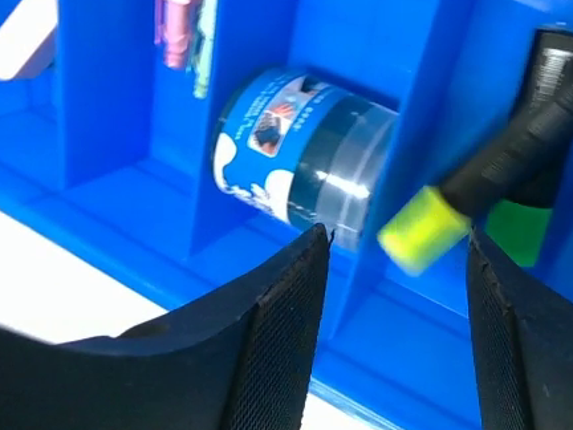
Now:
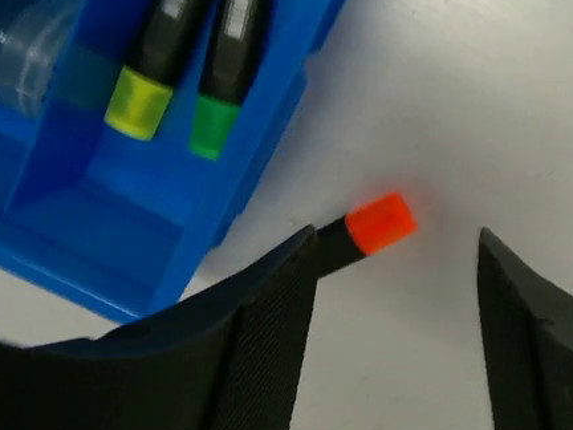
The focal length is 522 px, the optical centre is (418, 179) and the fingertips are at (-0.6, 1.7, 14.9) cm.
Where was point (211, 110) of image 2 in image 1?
[512, 215]
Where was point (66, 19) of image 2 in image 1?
[379, 146]
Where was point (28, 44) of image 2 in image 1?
[347, 179]
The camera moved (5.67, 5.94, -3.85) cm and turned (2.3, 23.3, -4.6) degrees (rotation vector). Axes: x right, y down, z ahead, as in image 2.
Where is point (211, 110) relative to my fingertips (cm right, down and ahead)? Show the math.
In image 1: (512, 215)
Lens distortion: small
Without the rotation = (512, 215) rotated by (-2.3, -23.3, 4.6) degrees = (293, 236)
Shift in y = 236 - 110 = 126 px
Pixels from centre = 236 - 179 = 57 px
Depth = (focal length * move down - pixels from centre * move ahead) / shift = (522 * 5.94 - 57 * (-3.85)) / 126 = (3100.68 - (-219.45)) / 126 = 3320.13 / 126 = 26.4 cm
Right of the camera = (x - centre x) * depth / focal length = (211 - 418) * 26.4 / 522 = -10.5 cm
Down from the camera = (y - centre y) * depth / focal length = (110 - 179) * 26.4 / 522 = -3.5 cm
From the fingertips = (right, down, depth) - fingertips = (-10.5, -3.5, 26.4) - (-0.6, 1.7, 14.9) = (-9.9, -5.2, 11.5) cm
Between the fingers? no
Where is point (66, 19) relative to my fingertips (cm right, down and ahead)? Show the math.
In image 1: (379, 146)
Lens distortion: small
Without the rotation = (379, 146) rotated by (-2.3, -23.3, 4.6) degrees = (148, 152)
Shift in y = 152 - 19 = 133 px
Pixels from centre = 152 - 179 = -27 px
Depth = (focal length * move down - pixels from centre * move ahead) / shift = (522 * 5.94 - (-27) * (-3.85)) / 133 = (3100.68 - 103.95) / 133 = 2996.73 / 133 = 22.5 cm
Right of the camera: about -15.4 cm
Down from the camera: about -7.0 cm
From the fingertips = (right, down, depth) - fingertips = (-15.4, -7.0, 22.5) - (-0.6, 1.7, 14.9) = (-14.8, -8.7, 7.6) cm
Between the fingers? no
